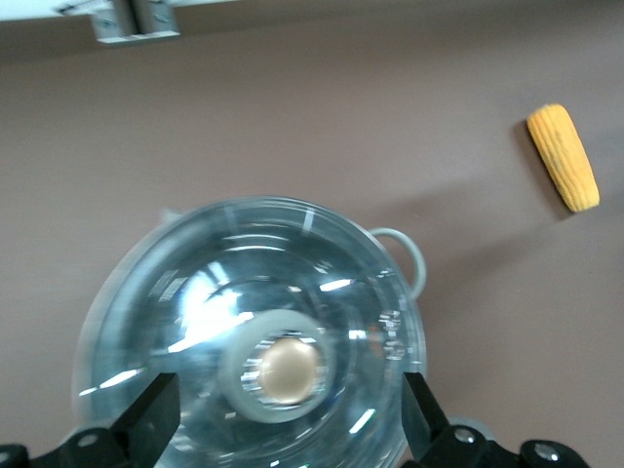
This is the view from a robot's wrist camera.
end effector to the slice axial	No slice in this image
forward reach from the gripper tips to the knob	4.1 centimetres
